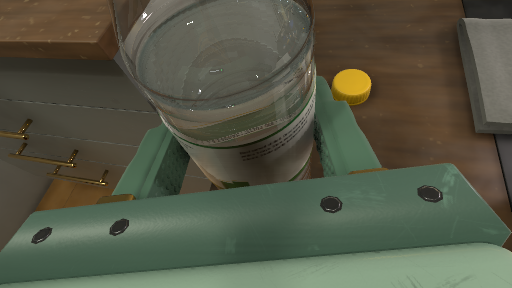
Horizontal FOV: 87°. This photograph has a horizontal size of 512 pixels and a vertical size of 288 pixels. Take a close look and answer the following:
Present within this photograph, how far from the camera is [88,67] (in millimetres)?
335

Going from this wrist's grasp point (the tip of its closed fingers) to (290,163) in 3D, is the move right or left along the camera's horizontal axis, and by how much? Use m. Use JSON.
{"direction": "right", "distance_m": 0.019}

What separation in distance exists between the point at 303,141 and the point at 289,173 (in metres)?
0.02

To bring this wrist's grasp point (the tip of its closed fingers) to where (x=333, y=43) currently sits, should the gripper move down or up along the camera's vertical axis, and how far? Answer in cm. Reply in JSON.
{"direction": "up", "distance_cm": 7.7}

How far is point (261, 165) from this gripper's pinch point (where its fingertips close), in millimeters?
55

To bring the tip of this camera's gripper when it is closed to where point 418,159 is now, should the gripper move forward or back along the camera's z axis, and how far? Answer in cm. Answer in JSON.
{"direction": "forward", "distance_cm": 4.3}

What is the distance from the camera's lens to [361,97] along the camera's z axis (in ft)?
0.72

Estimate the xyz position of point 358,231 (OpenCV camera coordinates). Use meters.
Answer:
(0.020, 0.017, 0.053)

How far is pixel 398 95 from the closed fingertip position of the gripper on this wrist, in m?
0.14

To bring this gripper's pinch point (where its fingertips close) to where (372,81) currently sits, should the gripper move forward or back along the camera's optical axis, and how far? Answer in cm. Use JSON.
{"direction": "forward", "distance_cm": 8.5}

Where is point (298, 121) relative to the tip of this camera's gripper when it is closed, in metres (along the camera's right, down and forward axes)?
(0.019, 0.015, -0.054)

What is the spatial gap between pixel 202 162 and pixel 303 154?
45 millimetres

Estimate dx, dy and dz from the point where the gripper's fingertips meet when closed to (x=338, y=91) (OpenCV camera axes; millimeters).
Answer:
(72, -20, 71)

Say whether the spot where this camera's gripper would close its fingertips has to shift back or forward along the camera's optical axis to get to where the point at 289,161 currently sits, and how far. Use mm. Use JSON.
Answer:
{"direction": "back", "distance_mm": 36}

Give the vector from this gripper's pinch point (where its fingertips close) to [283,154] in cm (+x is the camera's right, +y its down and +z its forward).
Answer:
(1.5, 2.7, -4.4)

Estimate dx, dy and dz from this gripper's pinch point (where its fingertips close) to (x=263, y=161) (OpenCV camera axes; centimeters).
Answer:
(0.7, 3.0, -4.7)

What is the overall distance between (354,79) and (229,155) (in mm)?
168

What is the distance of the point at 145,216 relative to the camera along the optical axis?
0.217ft

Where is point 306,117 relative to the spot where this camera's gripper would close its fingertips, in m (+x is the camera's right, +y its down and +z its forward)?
(0.023, 0.013, -0.049)

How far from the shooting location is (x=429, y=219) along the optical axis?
0.05 meters
